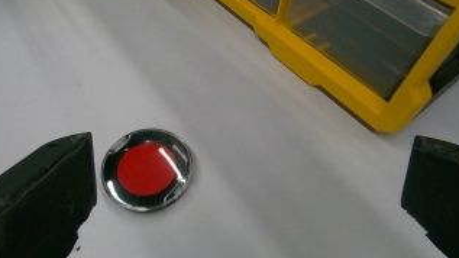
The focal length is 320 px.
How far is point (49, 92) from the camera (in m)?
0.262
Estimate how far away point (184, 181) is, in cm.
20.9
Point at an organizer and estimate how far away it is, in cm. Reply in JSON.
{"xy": [378, 19], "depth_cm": 21.1}
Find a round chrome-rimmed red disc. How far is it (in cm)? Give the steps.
Pixel: (148, 158)
Opposite edges: (103, 170), (190, 170)
Size in pixels = 190 - 103 = 87 px
Physical size ~ 5.9 cm
Depth = focal length * physical size / size in pixels = 320 * 5.9 / 87 = 21.7 cm
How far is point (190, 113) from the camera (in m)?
0.252
